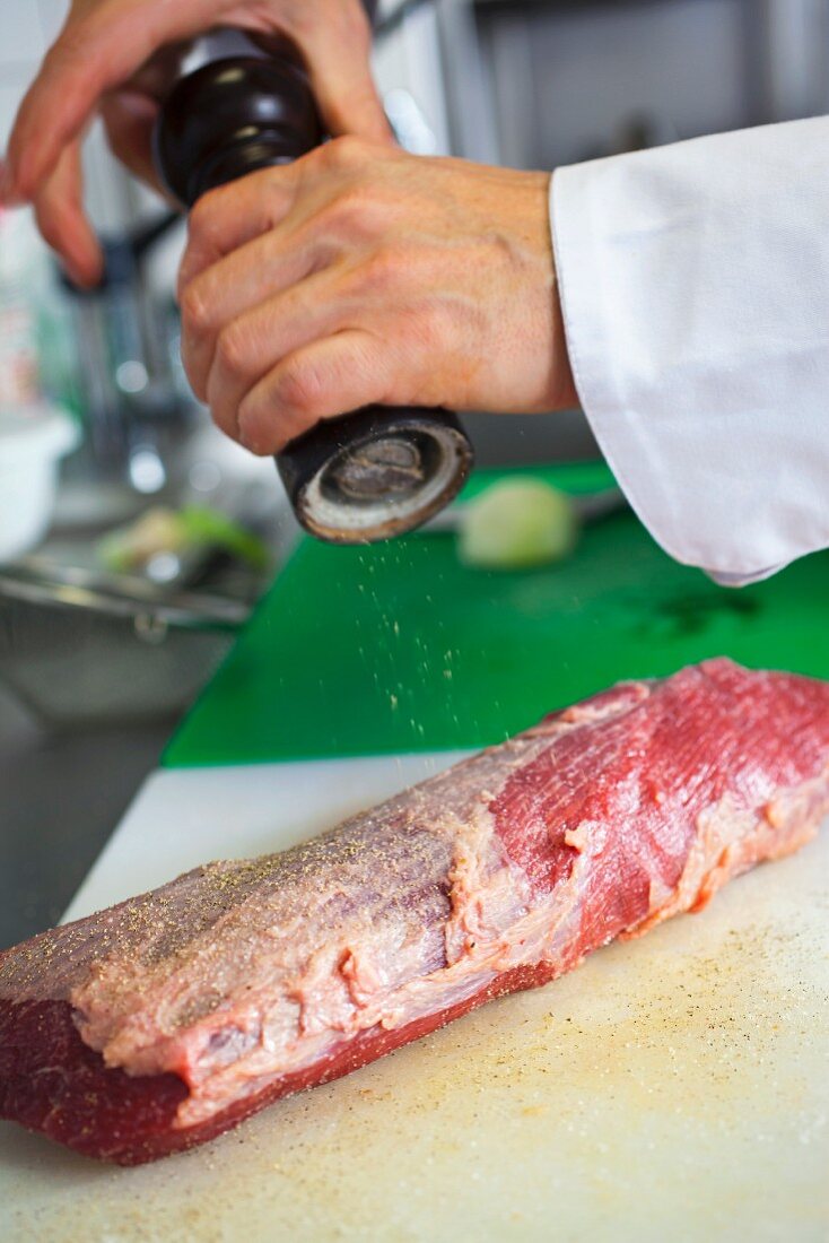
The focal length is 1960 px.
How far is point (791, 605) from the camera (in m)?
0.86
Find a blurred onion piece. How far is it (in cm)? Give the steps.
Pixel: (517, 526)
Edges: (459, 536), (577, 514)
Size in pixels = √((577 − 459)² + (536 − 514)²) = 120 px
Actual size ≈ 5.8 cm
Distance = focal length × actual size ÷ size in pixels = 1960 × 5.8 ÷ 120 = 94.7 cm
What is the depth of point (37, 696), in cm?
86.4
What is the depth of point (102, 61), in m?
0.77
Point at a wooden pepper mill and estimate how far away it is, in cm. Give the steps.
Pixel: (368, 440)
Edges: (211, 60), (398, 533)
Size in pixels = √((398 − 211)² + (533 − 60)²) = 509 px
Actual size ≈ 17.7 cm
Distance = focal length × actual size ÷ size in pixels = 1960 × 17.7 ÷ 509 = 68.2 cm
